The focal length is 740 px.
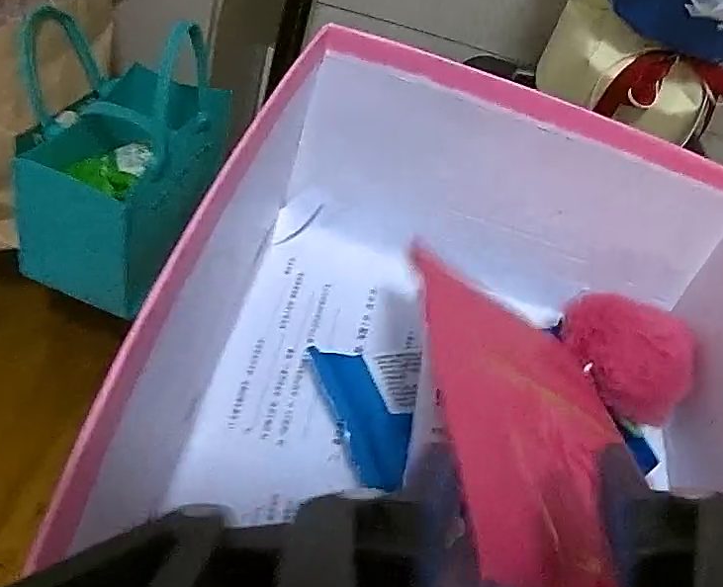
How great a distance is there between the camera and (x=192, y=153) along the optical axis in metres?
0.93

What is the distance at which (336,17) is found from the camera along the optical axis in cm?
93.4

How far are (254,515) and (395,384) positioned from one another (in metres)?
0.08

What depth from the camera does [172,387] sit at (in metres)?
0.21

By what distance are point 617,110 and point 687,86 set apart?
81 mm

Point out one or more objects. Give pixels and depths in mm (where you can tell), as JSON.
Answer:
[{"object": "flat red card", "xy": [511, 430]}, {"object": "blue tube", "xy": [361, 411], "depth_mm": 263}, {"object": "teal bag", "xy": [116, 193]}, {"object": "fluffy pink pompom", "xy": [635, 361], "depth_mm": 293}, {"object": "pink box", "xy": [511, 95], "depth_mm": 290}, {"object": "box before wardrobe doors", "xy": [428, 124], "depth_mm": 304}]

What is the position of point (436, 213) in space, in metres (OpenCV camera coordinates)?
(0.034, -0.036, 0.333)

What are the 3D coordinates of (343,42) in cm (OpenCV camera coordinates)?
(-1.0, -10.1, 28.9)

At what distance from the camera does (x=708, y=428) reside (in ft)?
0.91

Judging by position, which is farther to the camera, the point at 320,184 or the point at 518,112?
the point at 320,184

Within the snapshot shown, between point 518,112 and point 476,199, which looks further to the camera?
point 476,199

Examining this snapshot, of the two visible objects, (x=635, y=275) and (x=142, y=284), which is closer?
(x=635, y=275)

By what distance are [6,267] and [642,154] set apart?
1137 mm

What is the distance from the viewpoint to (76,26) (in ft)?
2.90

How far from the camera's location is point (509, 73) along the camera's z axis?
85.5 centimetres

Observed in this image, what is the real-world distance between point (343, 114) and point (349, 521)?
24.0cm

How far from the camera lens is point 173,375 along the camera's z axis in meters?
0.20

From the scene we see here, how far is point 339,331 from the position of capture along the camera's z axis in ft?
1.04
